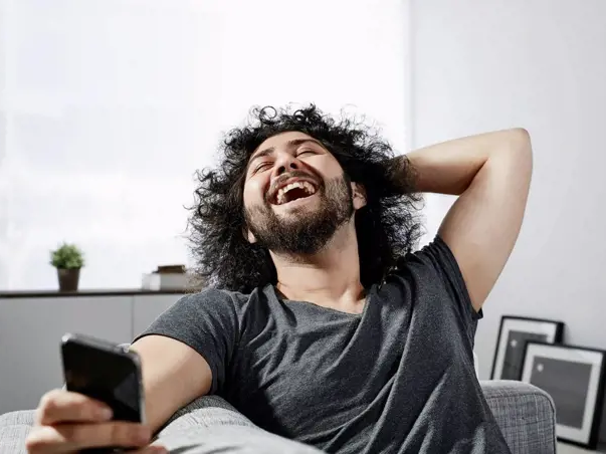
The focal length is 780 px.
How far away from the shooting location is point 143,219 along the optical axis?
4.79m

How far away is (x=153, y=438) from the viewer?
1.18m

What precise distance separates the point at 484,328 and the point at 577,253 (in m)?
0.91

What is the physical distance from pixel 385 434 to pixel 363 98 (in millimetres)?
4259

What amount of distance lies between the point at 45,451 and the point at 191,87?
4278mm

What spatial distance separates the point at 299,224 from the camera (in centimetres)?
178

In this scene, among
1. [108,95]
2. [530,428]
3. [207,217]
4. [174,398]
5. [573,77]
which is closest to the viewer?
[174,398]

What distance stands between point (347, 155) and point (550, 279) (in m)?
2.45

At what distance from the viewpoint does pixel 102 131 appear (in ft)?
15.5

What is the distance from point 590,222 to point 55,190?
9.79 ft

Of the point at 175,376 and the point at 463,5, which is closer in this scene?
the point at 175,376

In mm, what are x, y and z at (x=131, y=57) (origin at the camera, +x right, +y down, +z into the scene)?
(-1065, -1050, 4819)

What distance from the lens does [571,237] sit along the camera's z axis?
4.01m

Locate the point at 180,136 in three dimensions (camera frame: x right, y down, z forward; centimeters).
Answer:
(-78, -58, 494)

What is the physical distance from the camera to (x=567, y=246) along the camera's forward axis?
4.04 m

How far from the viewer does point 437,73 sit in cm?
517

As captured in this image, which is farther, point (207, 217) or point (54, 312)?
point (54, 312)

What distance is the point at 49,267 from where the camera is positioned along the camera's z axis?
4.55 metres

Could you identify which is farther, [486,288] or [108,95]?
[108,95]

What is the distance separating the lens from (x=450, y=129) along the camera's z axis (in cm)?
500

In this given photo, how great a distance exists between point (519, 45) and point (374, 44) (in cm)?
131

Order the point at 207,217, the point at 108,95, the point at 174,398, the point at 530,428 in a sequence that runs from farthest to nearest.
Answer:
1. the point at 108,95
2. the point at 207,217
3. the point at 530,428
4. the point at 174,398

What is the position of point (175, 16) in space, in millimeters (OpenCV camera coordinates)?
(-813, -1342, 4953)
